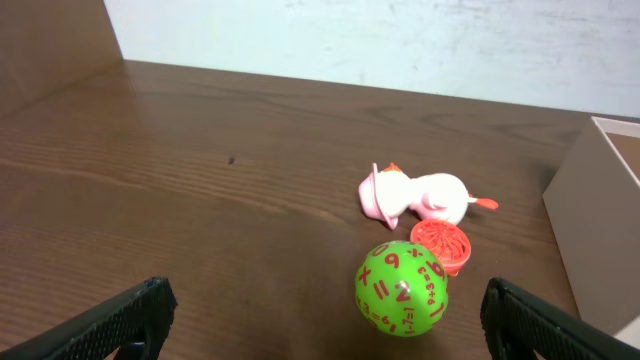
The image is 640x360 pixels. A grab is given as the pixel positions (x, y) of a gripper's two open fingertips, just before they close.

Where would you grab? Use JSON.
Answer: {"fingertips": [[343, 270], [460, 317]]}

